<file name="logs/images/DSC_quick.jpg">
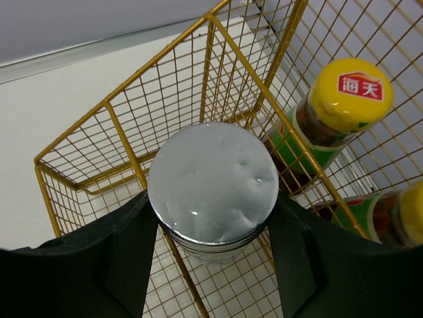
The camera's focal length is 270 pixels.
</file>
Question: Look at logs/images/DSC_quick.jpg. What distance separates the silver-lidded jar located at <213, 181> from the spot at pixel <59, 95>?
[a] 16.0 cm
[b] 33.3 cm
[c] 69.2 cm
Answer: b

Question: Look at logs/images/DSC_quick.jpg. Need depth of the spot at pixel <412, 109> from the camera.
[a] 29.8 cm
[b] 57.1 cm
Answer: a

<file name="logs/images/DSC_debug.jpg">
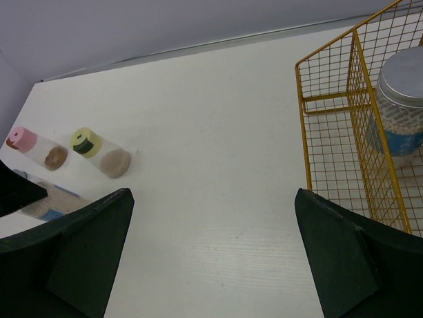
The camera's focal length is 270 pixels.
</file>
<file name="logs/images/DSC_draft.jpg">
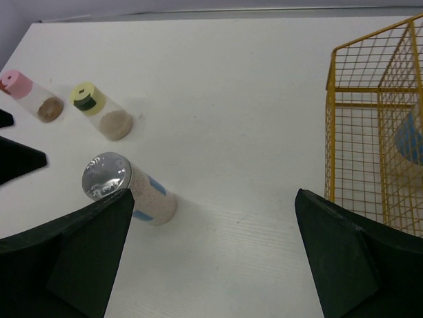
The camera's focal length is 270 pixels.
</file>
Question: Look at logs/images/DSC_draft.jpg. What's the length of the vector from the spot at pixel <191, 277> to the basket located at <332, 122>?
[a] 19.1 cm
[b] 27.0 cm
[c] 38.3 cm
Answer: b

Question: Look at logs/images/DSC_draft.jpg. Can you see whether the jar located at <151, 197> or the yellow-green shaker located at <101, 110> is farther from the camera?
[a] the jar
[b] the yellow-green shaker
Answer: b

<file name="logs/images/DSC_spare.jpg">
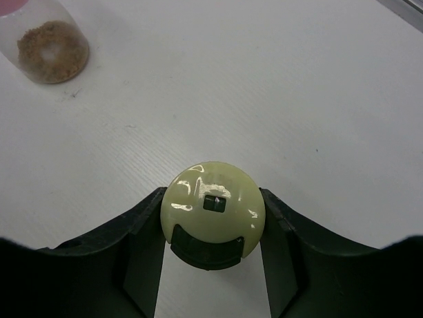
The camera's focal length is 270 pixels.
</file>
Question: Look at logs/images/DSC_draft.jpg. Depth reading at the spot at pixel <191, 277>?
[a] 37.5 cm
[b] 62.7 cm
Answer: a

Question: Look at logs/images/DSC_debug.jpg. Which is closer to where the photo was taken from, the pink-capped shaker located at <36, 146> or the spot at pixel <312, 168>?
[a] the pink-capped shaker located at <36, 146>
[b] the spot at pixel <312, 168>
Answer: b

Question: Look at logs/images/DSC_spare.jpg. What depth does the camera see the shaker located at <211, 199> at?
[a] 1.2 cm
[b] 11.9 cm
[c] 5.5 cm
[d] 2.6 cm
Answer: b

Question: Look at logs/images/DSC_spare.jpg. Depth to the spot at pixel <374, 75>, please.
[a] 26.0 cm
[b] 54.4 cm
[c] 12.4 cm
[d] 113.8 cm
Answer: a

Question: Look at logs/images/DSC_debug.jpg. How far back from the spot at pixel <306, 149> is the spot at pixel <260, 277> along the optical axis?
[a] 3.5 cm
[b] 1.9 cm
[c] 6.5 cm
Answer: c

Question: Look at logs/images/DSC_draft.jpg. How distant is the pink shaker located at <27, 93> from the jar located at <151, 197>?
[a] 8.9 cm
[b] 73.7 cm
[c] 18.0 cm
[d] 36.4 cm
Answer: d

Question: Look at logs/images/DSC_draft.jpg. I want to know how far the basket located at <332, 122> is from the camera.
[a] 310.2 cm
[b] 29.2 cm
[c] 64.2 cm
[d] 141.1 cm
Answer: b

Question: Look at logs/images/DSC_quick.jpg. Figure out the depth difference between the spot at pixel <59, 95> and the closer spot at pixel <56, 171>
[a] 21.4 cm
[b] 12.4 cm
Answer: b

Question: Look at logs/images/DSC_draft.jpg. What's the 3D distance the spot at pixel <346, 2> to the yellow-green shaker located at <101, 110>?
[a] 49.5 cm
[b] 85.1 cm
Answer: a

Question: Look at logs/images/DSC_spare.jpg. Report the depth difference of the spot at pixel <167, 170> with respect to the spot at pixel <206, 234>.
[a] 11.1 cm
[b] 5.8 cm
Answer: a

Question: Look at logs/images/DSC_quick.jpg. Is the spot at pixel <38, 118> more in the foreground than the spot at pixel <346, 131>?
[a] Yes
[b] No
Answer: b

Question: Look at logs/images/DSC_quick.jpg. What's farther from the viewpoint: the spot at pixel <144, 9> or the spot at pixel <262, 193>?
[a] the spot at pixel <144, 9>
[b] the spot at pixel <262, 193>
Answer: a

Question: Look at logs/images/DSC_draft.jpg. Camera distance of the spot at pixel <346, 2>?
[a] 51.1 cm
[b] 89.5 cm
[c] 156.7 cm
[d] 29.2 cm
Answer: a

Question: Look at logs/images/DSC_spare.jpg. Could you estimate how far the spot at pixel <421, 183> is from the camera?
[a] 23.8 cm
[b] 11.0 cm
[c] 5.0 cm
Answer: a

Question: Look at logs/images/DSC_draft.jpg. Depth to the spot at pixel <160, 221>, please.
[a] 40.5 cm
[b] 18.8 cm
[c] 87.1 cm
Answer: a

